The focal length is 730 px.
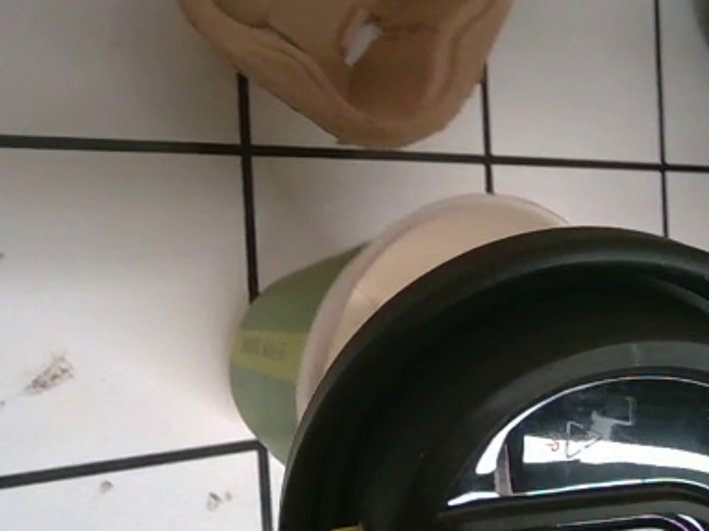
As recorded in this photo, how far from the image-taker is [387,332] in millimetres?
93

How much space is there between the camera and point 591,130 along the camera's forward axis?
12.57 inches

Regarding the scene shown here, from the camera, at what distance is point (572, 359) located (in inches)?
3.22

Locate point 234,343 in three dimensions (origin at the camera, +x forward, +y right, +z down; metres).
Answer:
(0.242, -0.039, 0.026)

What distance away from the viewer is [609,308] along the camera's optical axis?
0.297 ft

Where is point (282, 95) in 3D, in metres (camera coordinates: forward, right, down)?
(0.213, -0.020, -0.048)

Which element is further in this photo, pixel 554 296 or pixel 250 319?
pixel 250 319

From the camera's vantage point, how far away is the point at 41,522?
0.716 ft

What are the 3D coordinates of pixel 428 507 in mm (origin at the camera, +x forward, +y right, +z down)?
(81, 8, 27)

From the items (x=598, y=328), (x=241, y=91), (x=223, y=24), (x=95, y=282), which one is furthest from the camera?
(x=241, y=91)

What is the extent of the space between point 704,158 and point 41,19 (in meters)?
0.291

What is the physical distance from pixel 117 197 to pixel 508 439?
0.584 ft

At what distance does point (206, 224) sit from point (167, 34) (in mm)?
62

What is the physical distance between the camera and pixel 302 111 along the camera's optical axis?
8.47 inches

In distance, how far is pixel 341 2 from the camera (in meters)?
0.266

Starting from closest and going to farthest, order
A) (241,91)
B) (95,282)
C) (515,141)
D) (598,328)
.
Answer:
1. (598,328)
2. (95,282)
3. (241,91)
4. (515,141)

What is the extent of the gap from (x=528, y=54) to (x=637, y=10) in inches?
2.76

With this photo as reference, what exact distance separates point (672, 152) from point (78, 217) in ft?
0.861

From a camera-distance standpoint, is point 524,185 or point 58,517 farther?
point 524,185

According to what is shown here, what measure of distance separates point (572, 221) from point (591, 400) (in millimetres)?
237

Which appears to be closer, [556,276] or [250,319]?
[556,276]

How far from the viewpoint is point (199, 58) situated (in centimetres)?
24.6

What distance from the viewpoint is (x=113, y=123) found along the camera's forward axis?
0.234 meters
